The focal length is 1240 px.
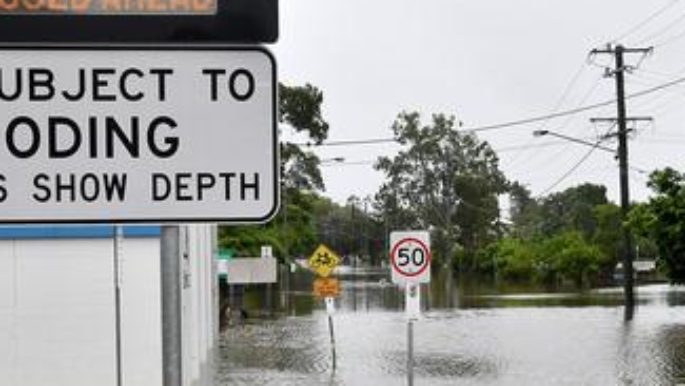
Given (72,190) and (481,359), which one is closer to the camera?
(72,190)

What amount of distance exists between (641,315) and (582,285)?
1271 inches

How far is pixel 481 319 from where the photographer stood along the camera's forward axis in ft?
138

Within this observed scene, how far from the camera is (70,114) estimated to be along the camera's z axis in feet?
12.2

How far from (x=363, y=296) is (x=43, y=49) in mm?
58209

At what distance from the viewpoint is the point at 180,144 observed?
3.74m

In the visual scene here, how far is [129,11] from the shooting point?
371 centimetres

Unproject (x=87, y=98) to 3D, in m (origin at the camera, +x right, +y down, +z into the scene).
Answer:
(-0.77, -0.28, 3.73)

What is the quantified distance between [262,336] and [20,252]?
16.1 metres

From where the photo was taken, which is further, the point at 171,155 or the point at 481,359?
the point at 481,359

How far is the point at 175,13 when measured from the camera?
12.2 ft

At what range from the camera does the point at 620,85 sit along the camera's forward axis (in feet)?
163

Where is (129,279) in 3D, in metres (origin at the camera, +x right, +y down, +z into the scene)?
(-3.27, 1.32, 19.08)

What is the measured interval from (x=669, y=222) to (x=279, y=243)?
68.3 ft

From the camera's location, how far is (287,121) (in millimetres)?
65784

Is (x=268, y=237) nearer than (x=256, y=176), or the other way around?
(x=256, y=176)

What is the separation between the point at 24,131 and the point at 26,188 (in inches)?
6.7

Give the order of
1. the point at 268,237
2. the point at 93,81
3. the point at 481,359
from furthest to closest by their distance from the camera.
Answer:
the point at 268,237
the point at 481,359
the point at 93,81

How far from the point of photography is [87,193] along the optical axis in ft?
12.3

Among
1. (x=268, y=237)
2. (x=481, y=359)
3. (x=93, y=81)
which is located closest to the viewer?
(x=93, y=81)

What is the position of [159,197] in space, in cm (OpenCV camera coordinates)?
(-55, 1, 373)

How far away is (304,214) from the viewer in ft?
208

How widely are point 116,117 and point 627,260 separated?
44456 mm
